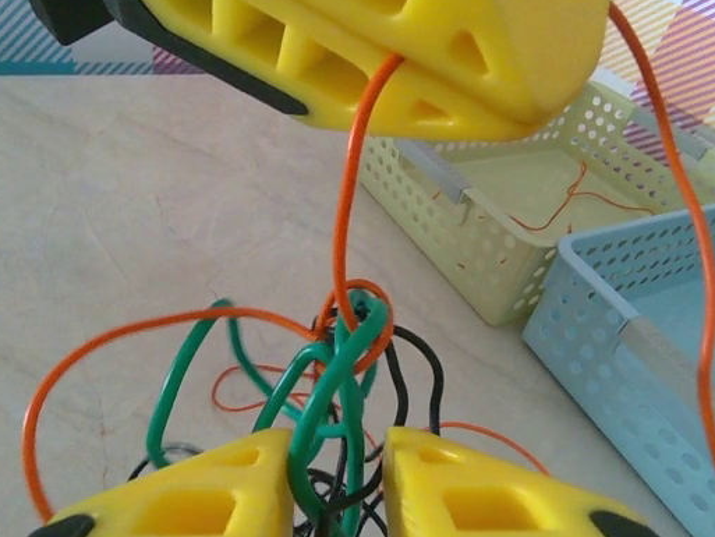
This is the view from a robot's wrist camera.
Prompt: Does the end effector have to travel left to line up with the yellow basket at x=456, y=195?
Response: no

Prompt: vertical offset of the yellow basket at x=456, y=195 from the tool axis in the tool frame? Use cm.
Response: down: 5.4 cm

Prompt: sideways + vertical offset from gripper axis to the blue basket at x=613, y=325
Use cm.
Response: right: 14.9 cm, down: 9.2 cm

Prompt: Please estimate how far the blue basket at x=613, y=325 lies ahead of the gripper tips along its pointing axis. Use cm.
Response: 17.6 cm

